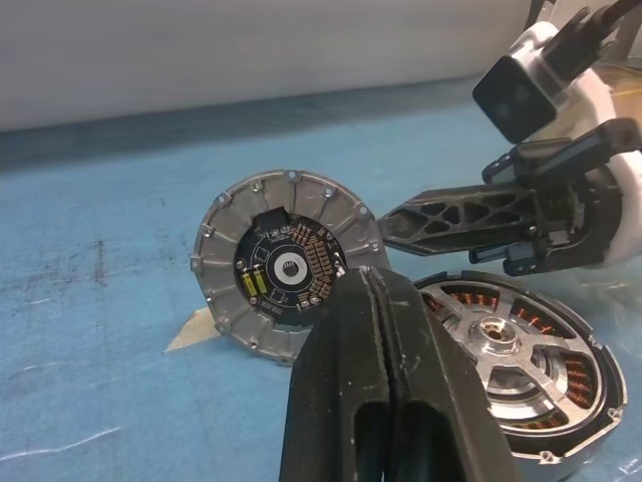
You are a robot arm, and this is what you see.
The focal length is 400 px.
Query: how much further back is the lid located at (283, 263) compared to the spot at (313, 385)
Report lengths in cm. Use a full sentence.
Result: The front-to-back separation from the spot at (313, 385) back to the lid located at (283, 263) is 12.0 cm.
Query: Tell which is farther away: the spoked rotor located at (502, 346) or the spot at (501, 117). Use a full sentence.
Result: In this photo, of the spoked rotor located at (502, 346) and the spot at (501, 117), the more distant one is the spot at (501, 117).
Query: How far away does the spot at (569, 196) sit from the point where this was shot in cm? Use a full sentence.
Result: From the lens, the spot at (569, 196) is about 18.0 cm away.
